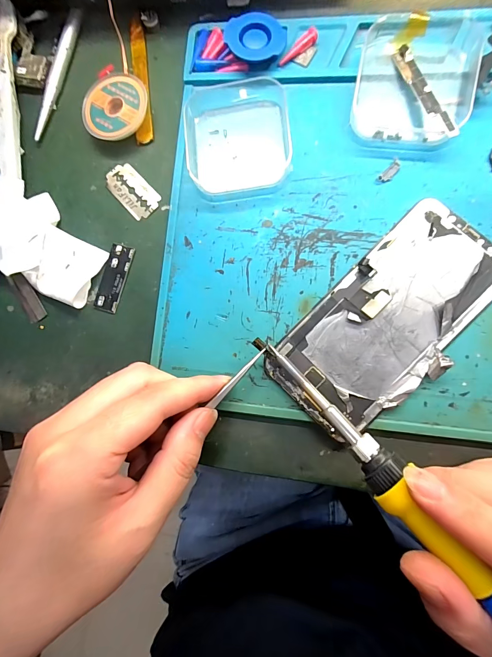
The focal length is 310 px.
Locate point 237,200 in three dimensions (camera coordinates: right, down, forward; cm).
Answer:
(-0.5, -8.1, 19.6)

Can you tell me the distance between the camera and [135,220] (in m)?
0.205

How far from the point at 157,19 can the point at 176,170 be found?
109 mm

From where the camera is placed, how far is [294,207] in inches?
7.50

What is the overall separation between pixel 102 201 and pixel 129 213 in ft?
0.073

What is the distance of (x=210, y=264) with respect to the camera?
0.636ft

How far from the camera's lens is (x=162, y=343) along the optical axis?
0.192 meters

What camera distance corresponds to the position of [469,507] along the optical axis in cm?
11.5

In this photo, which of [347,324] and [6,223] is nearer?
[347,324]

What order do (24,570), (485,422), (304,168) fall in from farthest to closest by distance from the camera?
(304,168) > (485,422) > (24,570)

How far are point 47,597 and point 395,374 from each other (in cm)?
18.6

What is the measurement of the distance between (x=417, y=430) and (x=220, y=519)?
290 millimetres

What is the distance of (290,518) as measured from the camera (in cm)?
36.0

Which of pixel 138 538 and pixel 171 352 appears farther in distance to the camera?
pixel 171 352

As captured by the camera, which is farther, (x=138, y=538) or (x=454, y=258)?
(x=454, y=258)

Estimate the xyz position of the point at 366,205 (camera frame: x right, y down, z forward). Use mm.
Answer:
(72, -73, 185)

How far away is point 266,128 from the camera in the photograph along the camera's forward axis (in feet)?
0.643

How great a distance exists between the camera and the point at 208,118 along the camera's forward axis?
201 mm

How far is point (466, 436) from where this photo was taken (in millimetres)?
166

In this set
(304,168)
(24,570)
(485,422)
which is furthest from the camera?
(304,168)

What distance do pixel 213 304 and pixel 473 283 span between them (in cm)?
14.7

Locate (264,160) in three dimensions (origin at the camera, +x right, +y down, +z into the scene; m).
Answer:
(0.011, -0.106, 0.195)

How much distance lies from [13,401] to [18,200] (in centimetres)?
13.1
